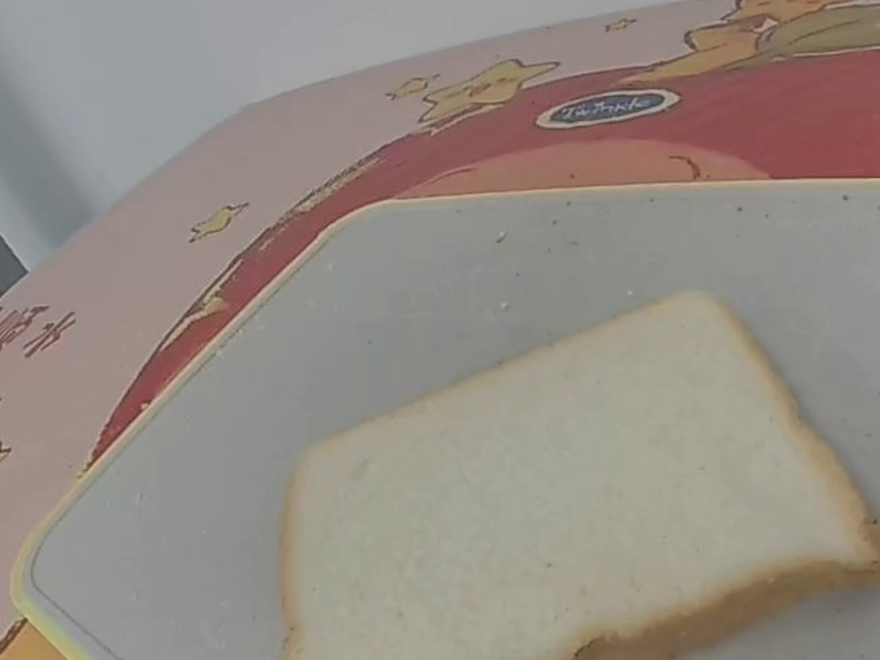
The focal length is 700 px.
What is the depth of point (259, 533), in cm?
14.8
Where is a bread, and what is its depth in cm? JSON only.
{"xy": [625, 494], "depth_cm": 11.2}
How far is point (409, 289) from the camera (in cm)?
20.5
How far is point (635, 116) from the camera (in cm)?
25.3
